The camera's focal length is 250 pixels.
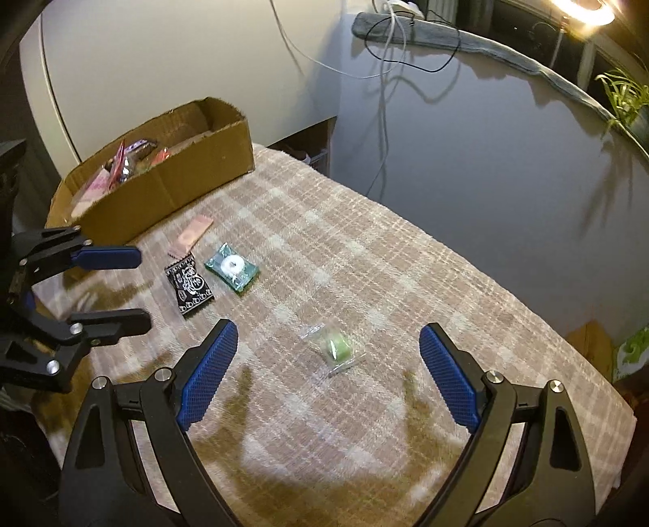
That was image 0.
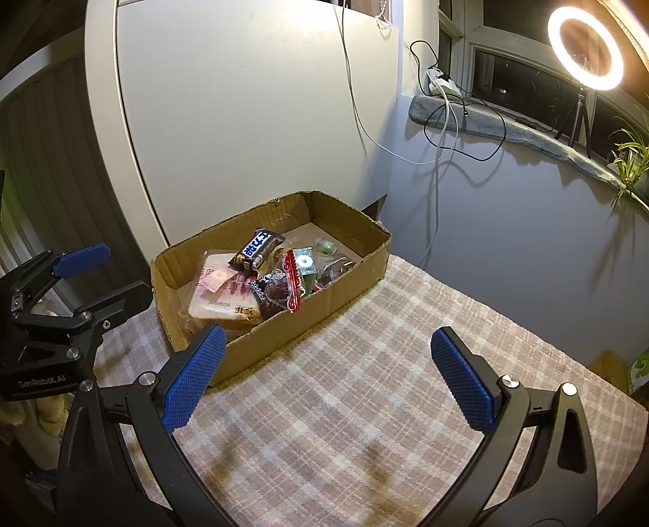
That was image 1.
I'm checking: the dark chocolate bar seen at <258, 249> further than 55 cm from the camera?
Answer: Nope.
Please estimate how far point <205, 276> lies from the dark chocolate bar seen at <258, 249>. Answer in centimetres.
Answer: 6.9 cm.
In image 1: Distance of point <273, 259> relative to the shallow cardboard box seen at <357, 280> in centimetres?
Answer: 10.6 cm.
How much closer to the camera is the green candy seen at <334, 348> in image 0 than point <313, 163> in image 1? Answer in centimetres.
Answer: 32.3 cm.
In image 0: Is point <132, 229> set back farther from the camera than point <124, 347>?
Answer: Yep.
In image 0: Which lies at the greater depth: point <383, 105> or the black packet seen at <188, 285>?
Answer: Point <383, 105>.
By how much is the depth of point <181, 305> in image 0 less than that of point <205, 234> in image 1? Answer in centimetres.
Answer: 14.4 cm.
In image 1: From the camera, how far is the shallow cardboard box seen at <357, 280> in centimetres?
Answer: 26.9 cm.
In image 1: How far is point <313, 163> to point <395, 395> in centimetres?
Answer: 41.9 cm.
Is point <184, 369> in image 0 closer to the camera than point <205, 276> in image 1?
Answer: Yep.
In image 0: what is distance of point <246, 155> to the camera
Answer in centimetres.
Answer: 24.3 cm.
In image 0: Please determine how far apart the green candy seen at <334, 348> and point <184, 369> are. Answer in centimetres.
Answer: 9.1 cm.
